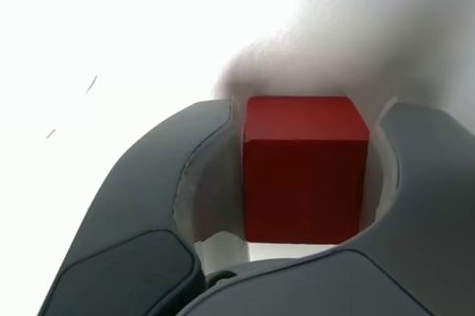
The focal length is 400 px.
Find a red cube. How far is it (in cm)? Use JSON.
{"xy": [304, 164], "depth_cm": 11.6}
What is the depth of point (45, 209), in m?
0.186
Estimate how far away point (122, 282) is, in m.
0.066
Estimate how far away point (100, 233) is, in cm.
7.6
